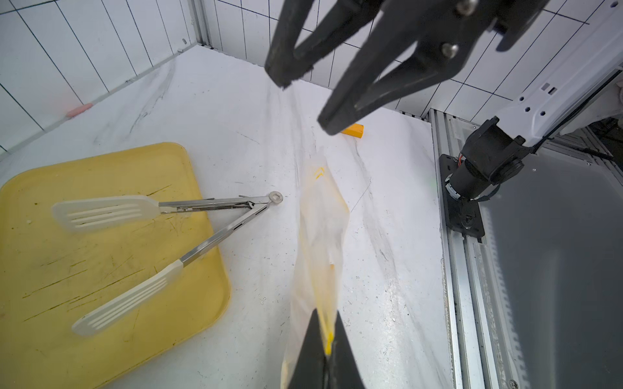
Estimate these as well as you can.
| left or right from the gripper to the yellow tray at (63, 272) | left |
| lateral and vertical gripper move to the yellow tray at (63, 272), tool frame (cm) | left: 30.0; down: 10.1 |
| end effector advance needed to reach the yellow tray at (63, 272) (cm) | 12.6 |
